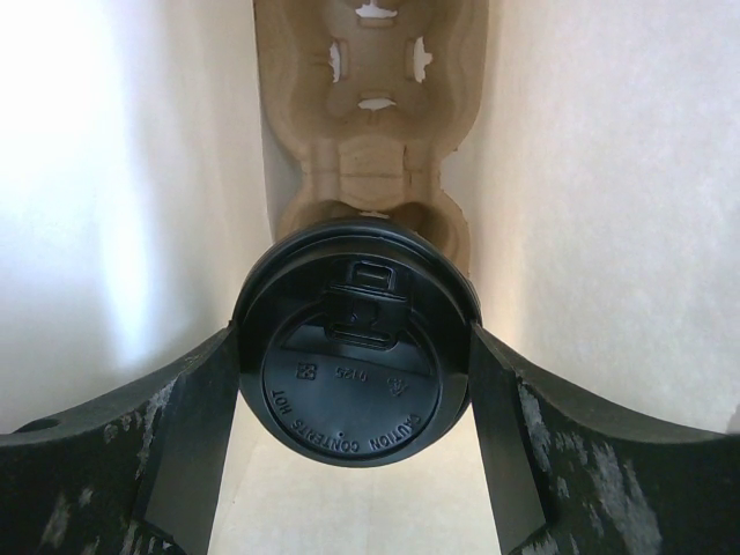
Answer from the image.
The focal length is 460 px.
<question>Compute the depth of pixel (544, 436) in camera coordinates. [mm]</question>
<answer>82 millimeters.</answer>
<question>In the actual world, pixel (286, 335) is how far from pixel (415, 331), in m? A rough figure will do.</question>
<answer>Around 0.04 meters, point to point.</answer>
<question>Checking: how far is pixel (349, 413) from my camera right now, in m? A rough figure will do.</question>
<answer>Pixel (349, 413) sits about 0.15 meters away.</answer>
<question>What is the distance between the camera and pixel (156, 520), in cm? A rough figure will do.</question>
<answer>Maybe 9 centimeters.</answer>
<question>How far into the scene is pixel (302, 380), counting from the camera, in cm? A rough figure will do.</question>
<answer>The depth is 15 centimeters.</answer>
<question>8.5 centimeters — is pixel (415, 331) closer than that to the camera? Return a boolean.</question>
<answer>False</answer>
